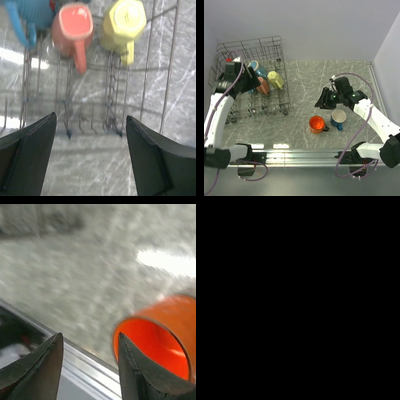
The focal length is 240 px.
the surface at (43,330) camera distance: 52 cm
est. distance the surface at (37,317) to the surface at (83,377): 16 cm
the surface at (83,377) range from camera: 47 cm
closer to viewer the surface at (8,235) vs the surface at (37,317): The surface at (8,235)
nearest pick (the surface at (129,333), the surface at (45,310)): The surface at (129,333)
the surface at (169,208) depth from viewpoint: 26 cm
